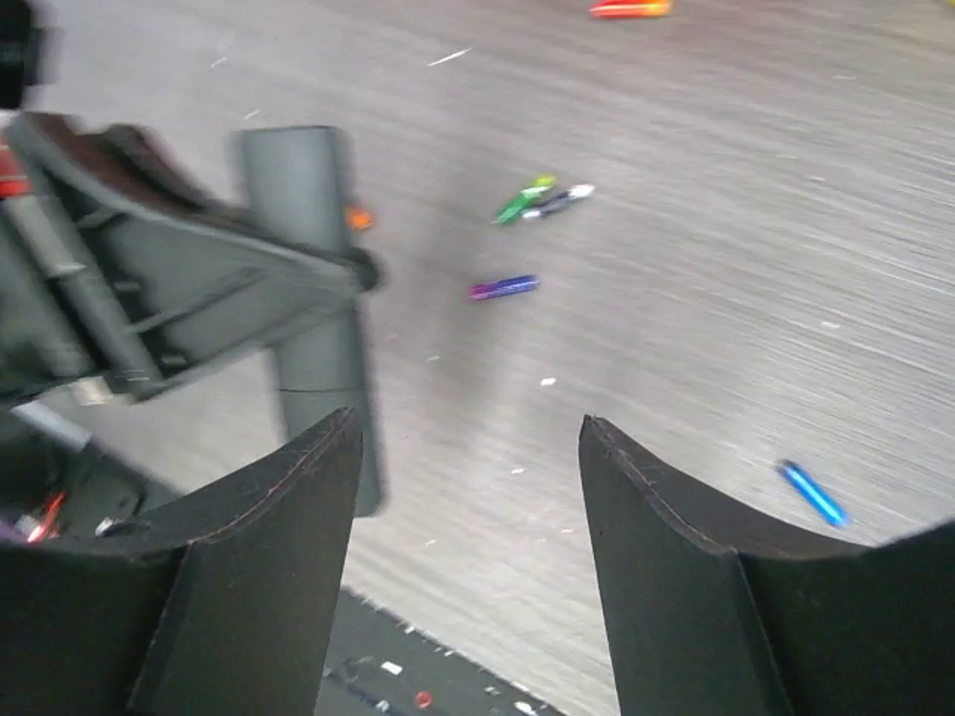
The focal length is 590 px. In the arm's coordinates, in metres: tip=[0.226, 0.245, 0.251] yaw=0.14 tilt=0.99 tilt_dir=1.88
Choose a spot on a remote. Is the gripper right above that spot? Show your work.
Remote: at (296, 182)
Spot straight below the gripper: (563, 418)
Offset right in the image ≈ -0.068 m
Offset up in the image ≈ 0.081 m
Image right, in the arm's axes = (cos(yaw), sin(yaw)) = (cos(0.14), sin(0.14)) = (0.990, 0.140)
Image up, in the arm's axes = (-sin(yaw), cos(yaw)) = (-0.140, 0.990)
Move = offset right × image right + offset up × image up = -0.068 × (0.990, 0.140) + 0.081 × (-0.140, 0.990) = (-0.079, 0.071) m
Goal = tip + move = (0.226, 0.245) + (-0.079, 0.071) = (0.147, 0.316) m
Distance to move = √((-0.079)² + 0.071²) = 0.106 m
Lined up (within 0.02 m)? 0.106 ≥ 0.02, so no
